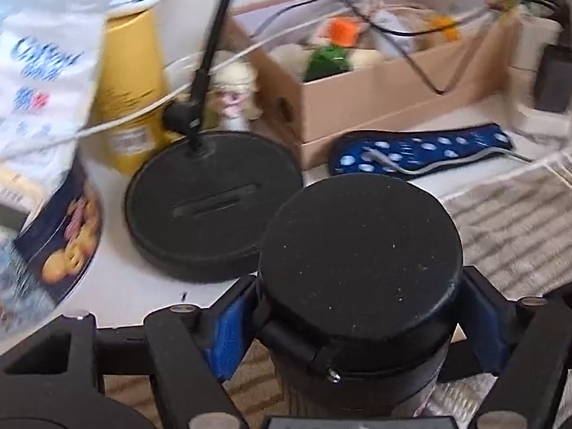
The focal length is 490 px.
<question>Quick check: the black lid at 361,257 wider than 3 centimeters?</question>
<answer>Yes</answer>
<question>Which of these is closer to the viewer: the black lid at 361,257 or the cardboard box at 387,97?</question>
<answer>The black lid</answer>
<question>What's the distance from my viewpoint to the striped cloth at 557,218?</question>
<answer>41.4 centimeters</answer>
